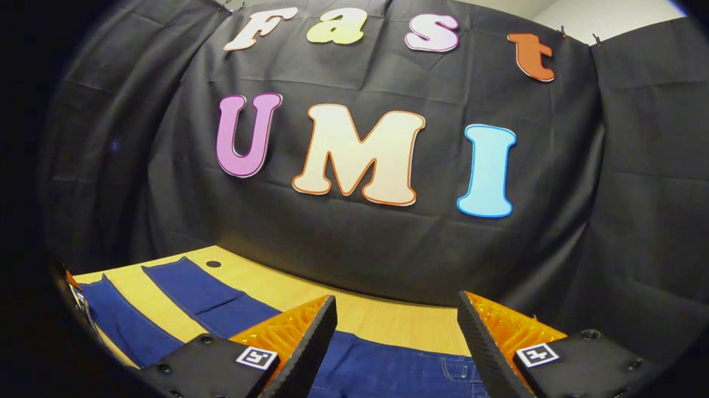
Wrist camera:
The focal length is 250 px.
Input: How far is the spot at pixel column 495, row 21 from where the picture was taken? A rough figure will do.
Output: 57 cm.
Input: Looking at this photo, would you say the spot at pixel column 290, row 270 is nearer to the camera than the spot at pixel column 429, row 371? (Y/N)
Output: N.
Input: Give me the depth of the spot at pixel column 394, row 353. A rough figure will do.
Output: 40 cm.
